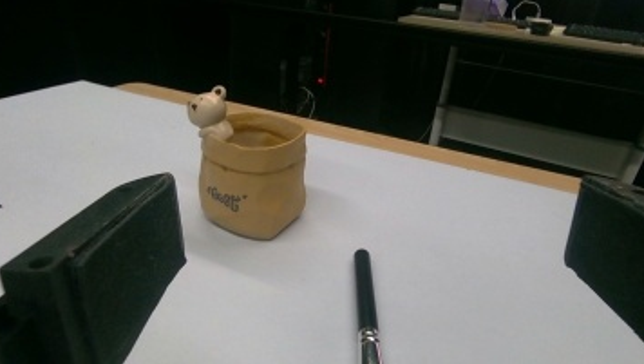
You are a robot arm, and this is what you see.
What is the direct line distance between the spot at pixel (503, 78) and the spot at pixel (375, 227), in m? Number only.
1.472
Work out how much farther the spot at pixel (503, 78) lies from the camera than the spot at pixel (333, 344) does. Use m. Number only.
1.320
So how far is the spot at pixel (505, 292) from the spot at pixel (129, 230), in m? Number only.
0.255
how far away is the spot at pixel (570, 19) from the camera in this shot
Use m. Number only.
1.464
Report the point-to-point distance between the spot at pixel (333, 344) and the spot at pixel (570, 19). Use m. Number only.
1.731
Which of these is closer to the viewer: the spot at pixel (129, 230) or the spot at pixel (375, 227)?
spot at pixel (129, 230)
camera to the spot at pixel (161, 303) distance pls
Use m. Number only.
0.243
